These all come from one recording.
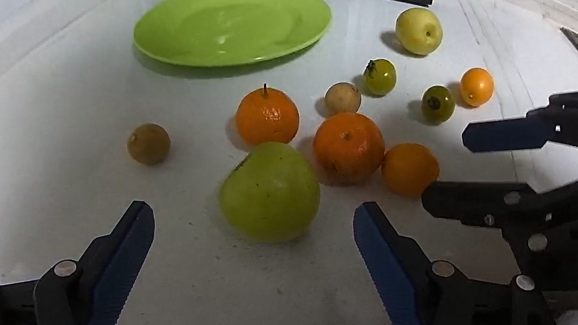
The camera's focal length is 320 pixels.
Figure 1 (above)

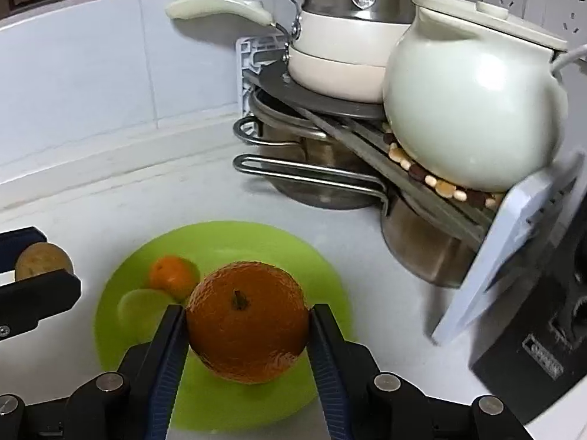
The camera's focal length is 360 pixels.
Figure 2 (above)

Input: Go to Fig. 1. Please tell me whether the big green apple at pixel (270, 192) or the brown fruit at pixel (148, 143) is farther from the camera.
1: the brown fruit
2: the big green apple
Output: 1
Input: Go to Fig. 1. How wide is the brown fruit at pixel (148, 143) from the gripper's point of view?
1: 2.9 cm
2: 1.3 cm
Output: 1
